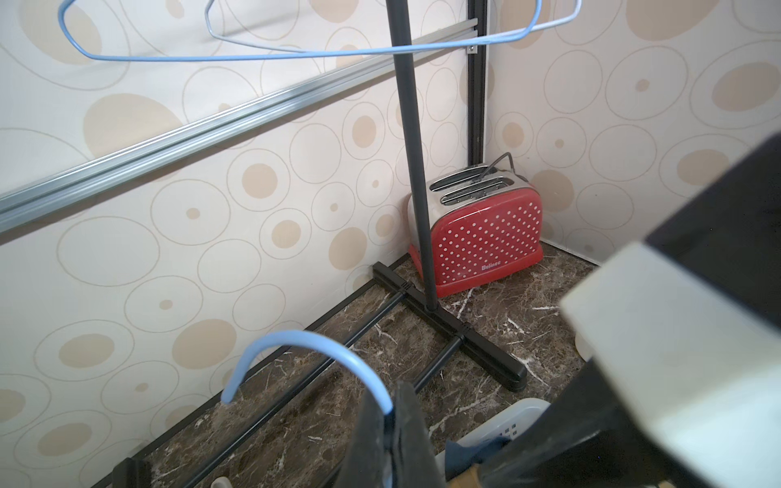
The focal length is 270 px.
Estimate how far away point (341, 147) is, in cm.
54.5
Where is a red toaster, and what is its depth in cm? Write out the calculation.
Pixel: (484, 212)
Endpoints: (480, 165), (492, 280)
Size in pixels = sqrt((492 - 480)^2 + (280 - 165)^2) = 116 px
Actual size ≈ 24.0 cm
Distance = focal length * actual size / size in pixels = 270 * 24.0 / 116 = 55.9 cm
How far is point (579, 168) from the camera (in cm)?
59.6
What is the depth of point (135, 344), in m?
0.455
